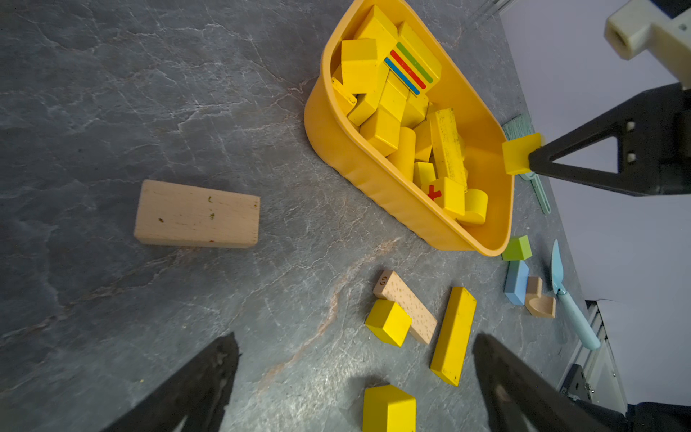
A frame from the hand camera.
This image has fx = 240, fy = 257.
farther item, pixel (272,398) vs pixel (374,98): Pixel (374,98)
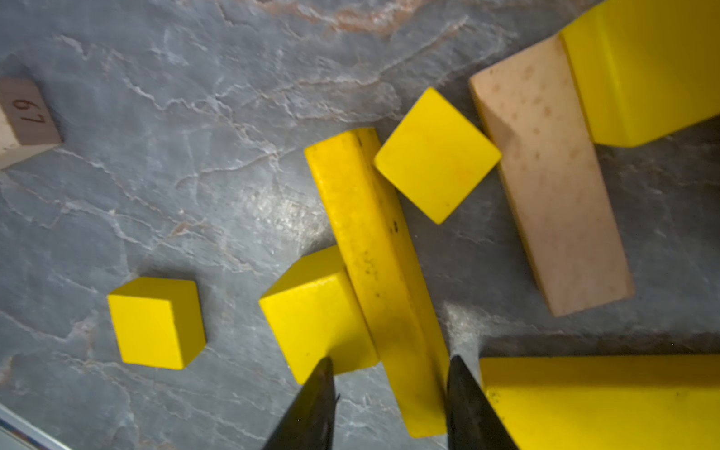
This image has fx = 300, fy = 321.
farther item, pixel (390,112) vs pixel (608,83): Pixel (390,112)
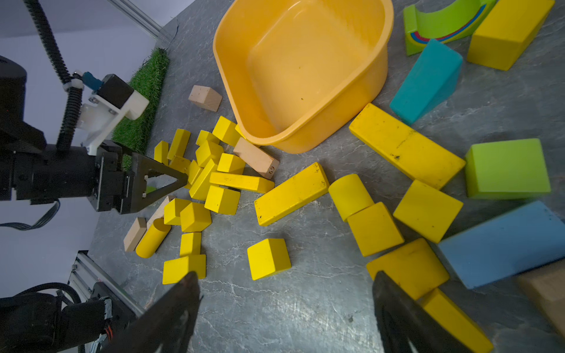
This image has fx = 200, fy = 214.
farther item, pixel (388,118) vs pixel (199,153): Pixel (199,153)
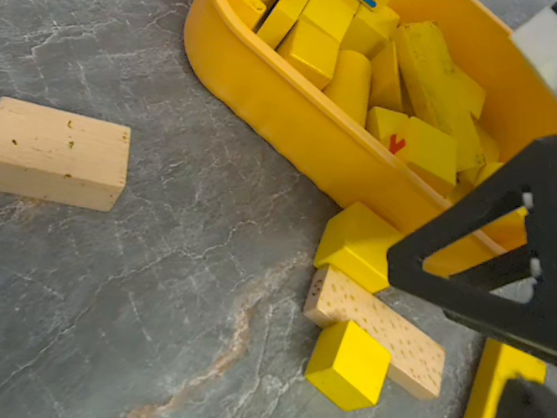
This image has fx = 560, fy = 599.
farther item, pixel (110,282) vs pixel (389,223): Pixel (389,223)
